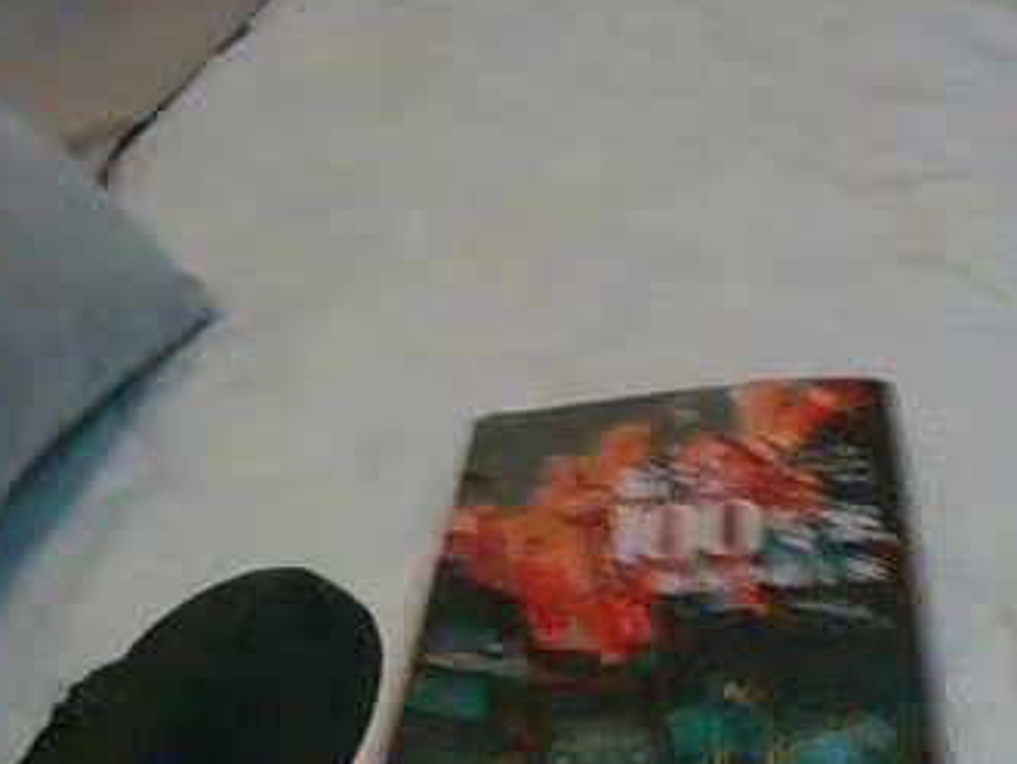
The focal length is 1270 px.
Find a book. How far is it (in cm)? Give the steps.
Pixel: (667, 740)
Opposite edges: (407, 676), (921, 654)
Size in pixels = sqrt((921 - 407)^2 + (676 - 654)^2) = 514 px
Real size ≈ 13.8 cm
Depth = focal length * real size / size in pixels = 1270 * 13.8 / 514 = 34.1 cm
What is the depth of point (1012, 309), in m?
0.473
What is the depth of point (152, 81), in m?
0.786
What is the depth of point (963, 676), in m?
0.337
